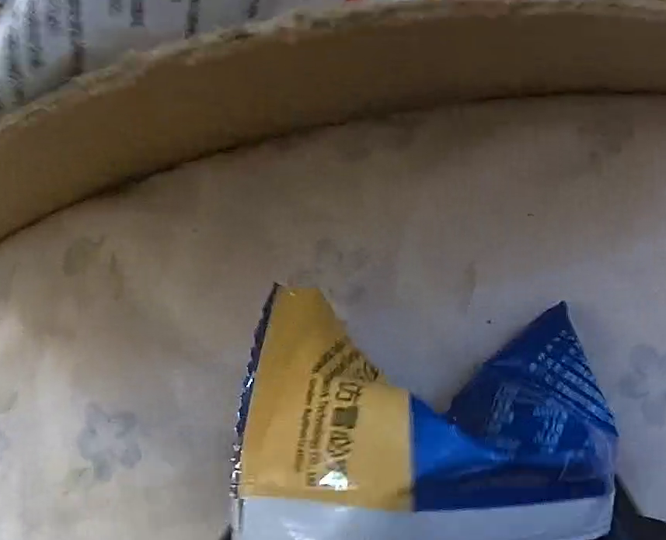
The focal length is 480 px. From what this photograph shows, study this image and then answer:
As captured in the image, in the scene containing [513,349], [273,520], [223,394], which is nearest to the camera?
[273,520]

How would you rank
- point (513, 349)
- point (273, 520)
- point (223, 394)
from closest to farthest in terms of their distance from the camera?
point (273, 520) < point (513, 349) < point (223, 394)

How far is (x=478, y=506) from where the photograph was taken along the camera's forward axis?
0.066 m

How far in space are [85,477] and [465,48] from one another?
14.1cm

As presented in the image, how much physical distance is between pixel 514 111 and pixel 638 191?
0.147ft

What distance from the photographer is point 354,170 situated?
13.2cm

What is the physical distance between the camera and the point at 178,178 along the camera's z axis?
5.44 inches

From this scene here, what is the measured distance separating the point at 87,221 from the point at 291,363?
0.098 meters

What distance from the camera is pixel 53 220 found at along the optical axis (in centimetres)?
14.1

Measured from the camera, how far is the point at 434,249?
0.404 feet

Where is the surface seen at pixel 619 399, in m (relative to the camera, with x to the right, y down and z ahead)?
(0.074, 0.033, 0.105)

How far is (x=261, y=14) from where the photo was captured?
8.1 cm

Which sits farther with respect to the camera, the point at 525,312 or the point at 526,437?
the point at 525,312

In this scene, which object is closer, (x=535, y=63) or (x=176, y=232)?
(x=535, y=63)

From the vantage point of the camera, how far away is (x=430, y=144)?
0.131m

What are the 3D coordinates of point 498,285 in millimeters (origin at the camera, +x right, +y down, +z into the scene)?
(42, 4, 118)

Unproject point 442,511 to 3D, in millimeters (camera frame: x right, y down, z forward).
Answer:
(16, 37, 66)

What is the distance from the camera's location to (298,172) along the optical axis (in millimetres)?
134

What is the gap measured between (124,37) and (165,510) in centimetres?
11.1

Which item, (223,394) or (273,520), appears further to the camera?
(223,394)

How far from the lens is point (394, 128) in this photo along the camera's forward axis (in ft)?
0.439

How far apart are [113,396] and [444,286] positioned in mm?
97

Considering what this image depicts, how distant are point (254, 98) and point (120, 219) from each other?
0.075 meters
